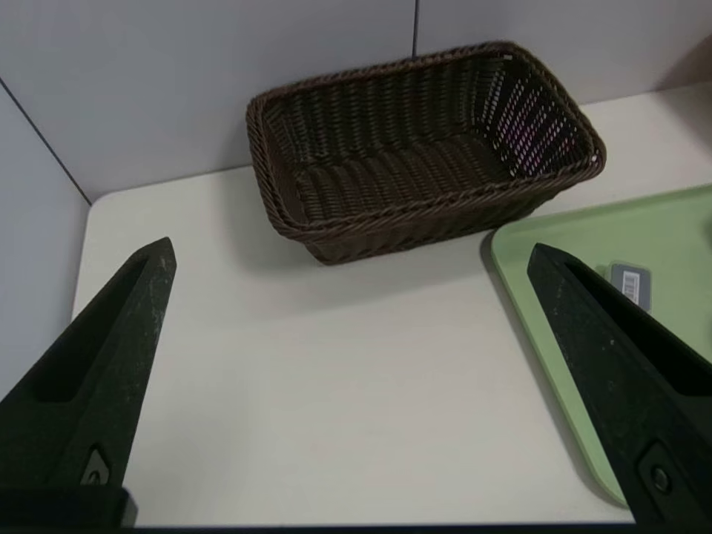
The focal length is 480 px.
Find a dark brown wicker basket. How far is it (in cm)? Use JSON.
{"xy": [414, 150], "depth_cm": 55.5}
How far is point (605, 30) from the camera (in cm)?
51.0
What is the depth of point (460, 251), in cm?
48.5
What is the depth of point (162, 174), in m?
0.583
